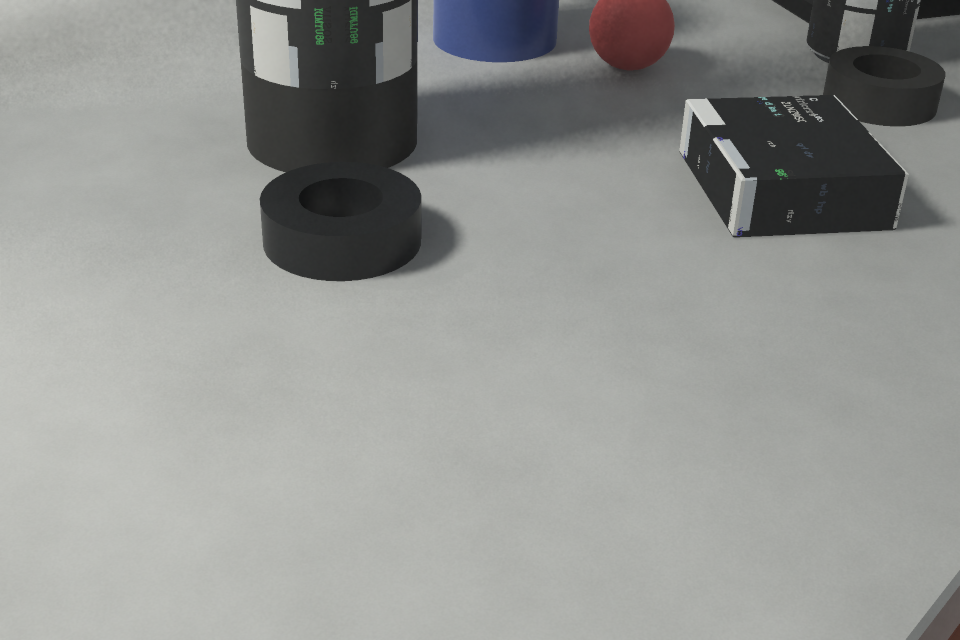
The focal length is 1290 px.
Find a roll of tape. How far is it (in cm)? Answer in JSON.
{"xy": [341, 238], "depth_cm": 46.4}
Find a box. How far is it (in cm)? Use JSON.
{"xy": [791, 166], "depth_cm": 50.7}
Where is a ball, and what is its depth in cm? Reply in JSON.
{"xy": [631, 32], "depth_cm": 62.8}
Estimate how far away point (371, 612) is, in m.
0.335
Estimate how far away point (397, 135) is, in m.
0.551
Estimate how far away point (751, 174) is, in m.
0.500
